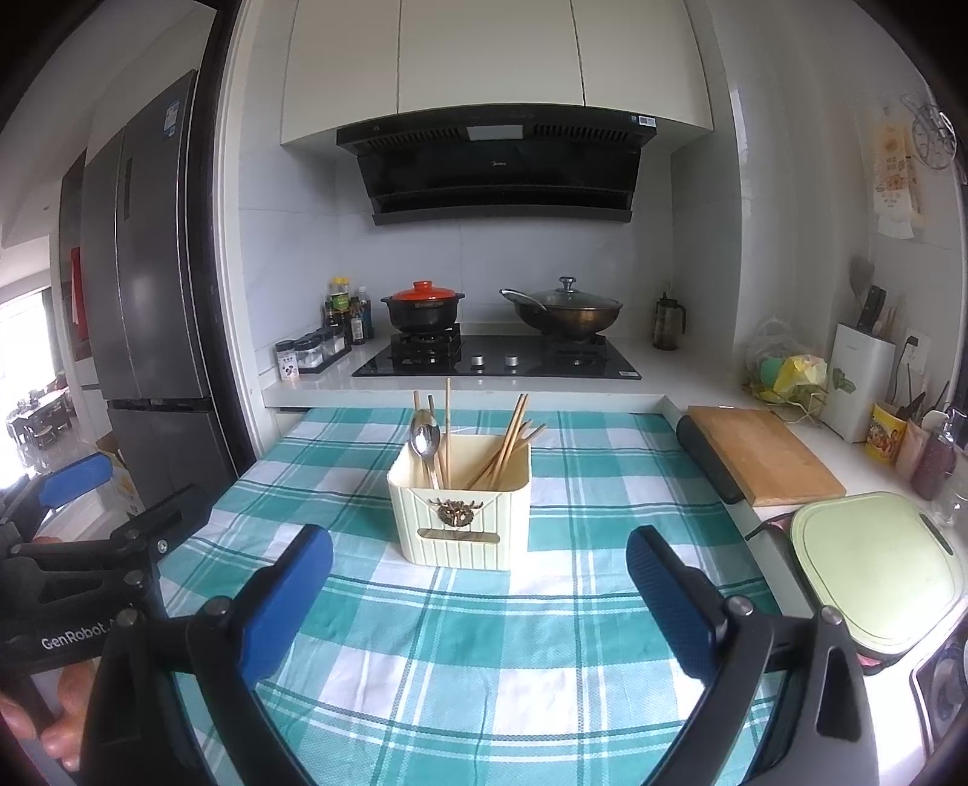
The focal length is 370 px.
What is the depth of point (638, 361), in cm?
101.7
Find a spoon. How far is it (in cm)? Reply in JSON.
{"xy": [425, 432], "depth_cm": 48.2}
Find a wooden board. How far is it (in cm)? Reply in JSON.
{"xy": [764, 457], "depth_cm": 48.0}
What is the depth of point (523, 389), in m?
0.837
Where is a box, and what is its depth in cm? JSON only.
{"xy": [448, 528], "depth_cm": 41.2}
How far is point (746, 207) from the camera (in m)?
0.636
